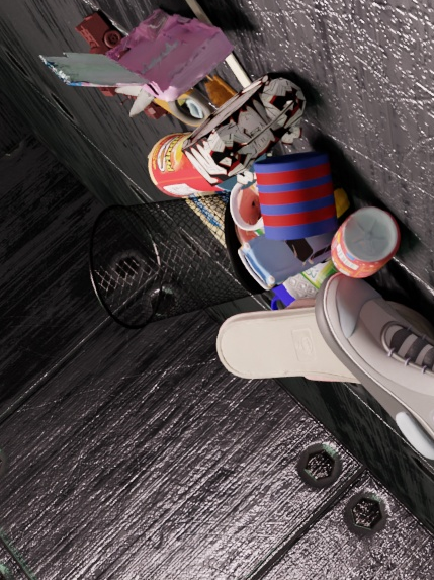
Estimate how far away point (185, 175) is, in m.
1.12
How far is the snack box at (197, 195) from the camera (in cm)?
143.6
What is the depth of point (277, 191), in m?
0.90
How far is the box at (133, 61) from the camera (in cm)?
92.1
